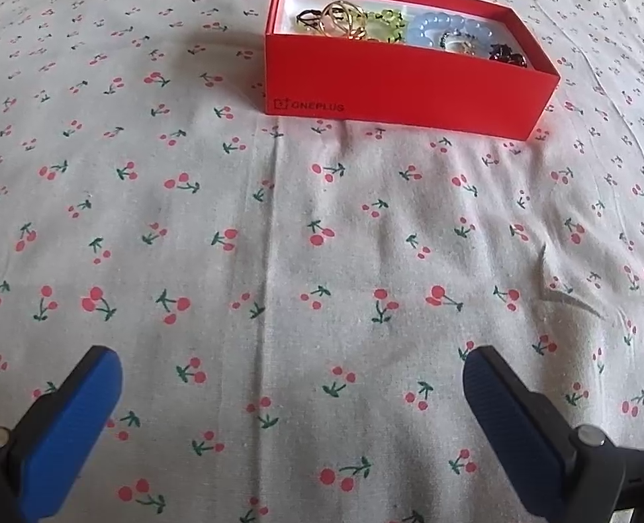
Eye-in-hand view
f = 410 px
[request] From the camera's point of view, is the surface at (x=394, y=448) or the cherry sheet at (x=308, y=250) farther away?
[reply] The cherry sheet at (x=308, y=250) is the farther one.
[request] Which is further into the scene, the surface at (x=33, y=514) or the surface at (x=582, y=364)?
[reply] The surface at (x=582, y=364) is the more distant one.
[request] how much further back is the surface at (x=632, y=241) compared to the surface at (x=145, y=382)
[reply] The surface at (x=632, y=241) is 2.5 inches farther back.
